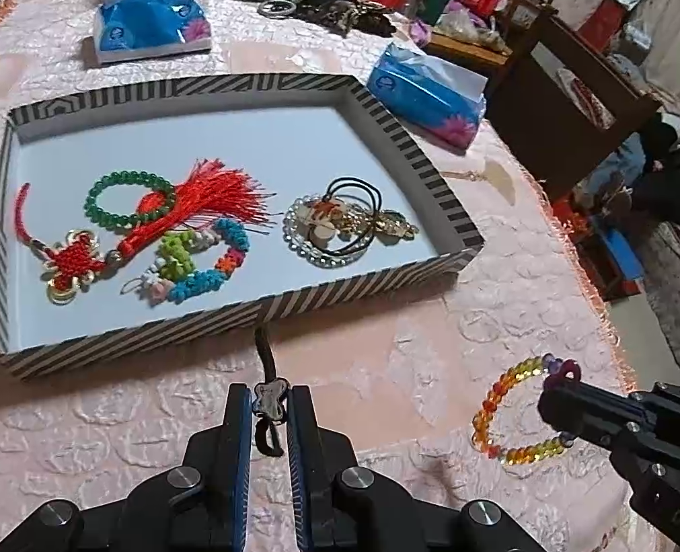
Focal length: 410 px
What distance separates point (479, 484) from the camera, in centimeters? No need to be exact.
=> About 23 cm from the camera.
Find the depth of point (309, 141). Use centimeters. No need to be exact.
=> About 36 cm.
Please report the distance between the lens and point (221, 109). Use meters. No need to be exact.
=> Estimated at 0.35 m.
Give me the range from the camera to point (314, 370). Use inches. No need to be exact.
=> That's 10 in.
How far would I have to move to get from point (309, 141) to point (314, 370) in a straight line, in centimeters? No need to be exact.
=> Roughly 21 cm in a straight line.
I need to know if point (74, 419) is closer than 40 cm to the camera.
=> Yes.
